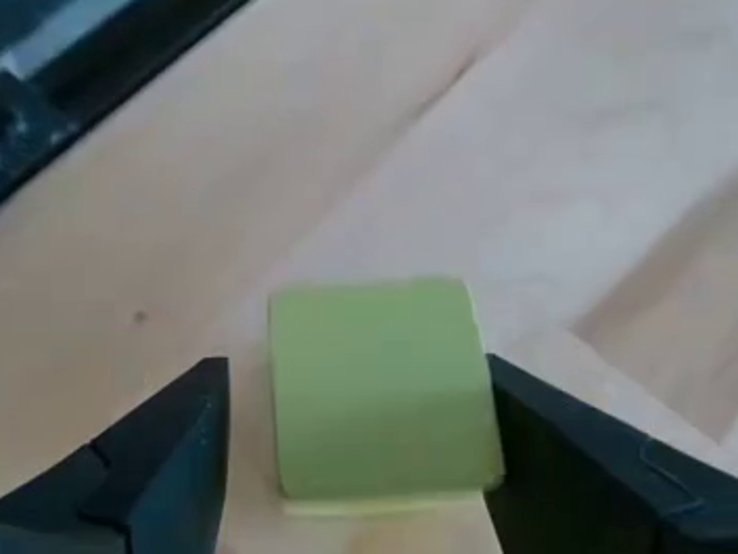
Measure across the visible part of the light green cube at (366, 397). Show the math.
True size ≈ 3.0 cm
Edges: (272, 405), (489, 388)
Size in pixels = √((489 - 272)² + (405 - 388)²) = 218 px
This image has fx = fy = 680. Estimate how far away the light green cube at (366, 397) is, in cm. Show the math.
Distance from the camera = focal length × true size / size in pixels = 680 × 3.0 / 218 = 9.4 cm
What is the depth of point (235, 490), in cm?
11.7
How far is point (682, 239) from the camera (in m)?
0.138
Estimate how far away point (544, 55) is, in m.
0.158
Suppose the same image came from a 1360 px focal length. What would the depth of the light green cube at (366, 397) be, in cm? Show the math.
Distance from the camera = focal length × true size / size in pixels = 1360 × 3.0 / 218 = 18.7 cm
